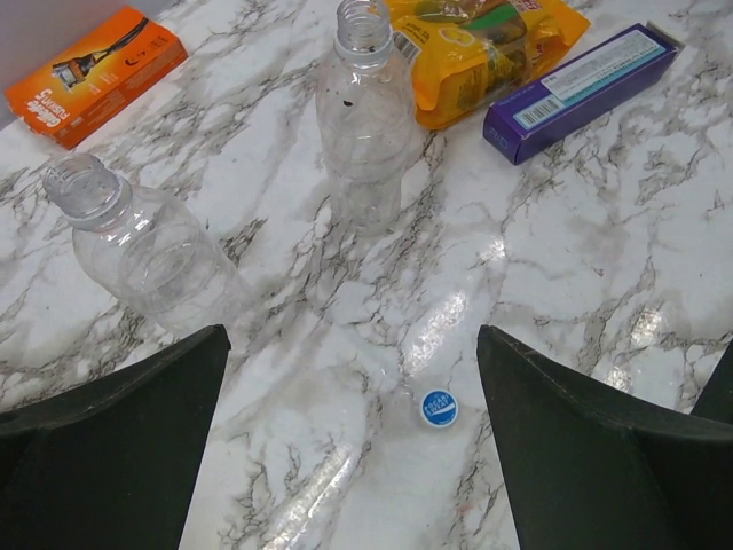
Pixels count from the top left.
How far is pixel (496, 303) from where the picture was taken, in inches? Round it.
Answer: Pixel (496, 303) sits about 15 inches away.
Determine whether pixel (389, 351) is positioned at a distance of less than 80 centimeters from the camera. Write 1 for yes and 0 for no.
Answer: 1
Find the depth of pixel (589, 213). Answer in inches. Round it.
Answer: That's 16 inches.
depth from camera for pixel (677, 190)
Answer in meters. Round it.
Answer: Roughly 0.40 meters from the viewpoint.
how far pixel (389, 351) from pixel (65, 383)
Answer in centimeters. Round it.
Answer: Roughly 28 centimeters in a straight line.
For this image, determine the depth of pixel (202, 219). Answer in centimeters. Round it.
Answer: 43 centimeters from the camera.
